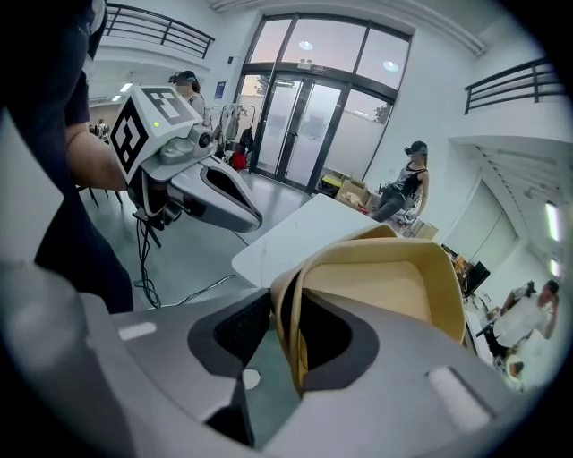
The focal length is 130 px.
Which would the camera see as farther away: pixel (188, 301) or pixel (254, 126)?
pixel (254, 126)

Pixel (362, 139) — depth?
2.17 meters

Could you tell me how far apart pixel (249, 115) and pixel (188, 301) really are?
3.43 meters

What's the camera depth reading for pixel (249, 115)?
2.49 meters

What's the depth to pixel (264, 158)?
3.05 meters

